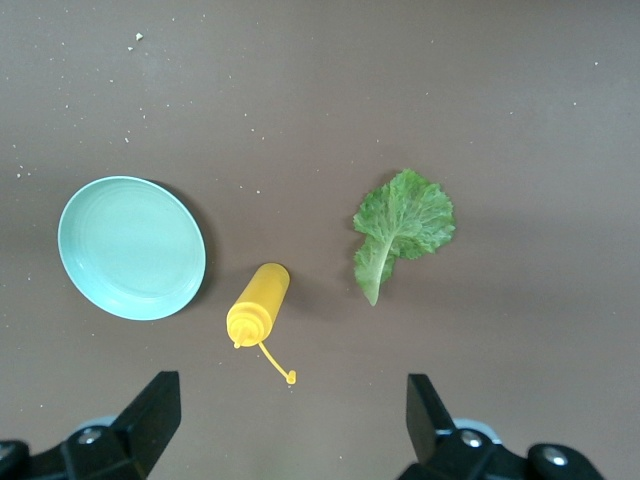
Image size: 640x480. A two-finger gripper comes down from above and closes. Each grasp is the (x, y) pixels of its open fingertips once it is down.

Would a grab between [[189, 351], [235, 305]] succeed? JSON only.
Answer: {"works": false, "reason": "slips"}

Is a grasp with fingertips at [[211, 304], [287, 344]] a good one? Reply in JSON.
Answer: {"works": true}

